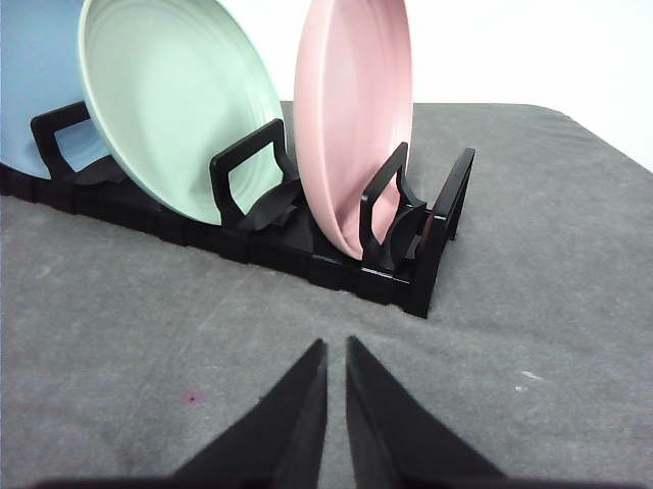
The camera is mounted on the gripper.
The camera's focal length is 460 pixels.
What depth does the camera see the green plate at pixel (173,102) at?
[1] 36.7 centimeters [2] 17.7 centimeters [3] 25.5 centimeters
1
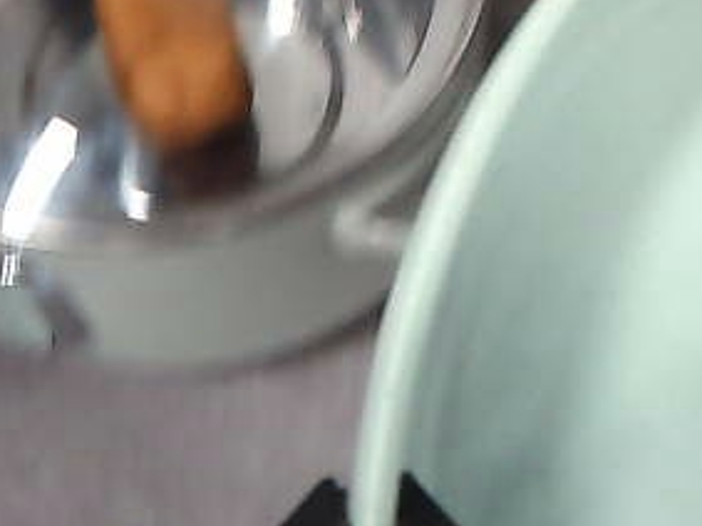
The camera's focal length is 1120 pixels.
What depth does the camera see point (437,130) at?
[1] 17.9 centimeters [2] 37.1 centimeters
2
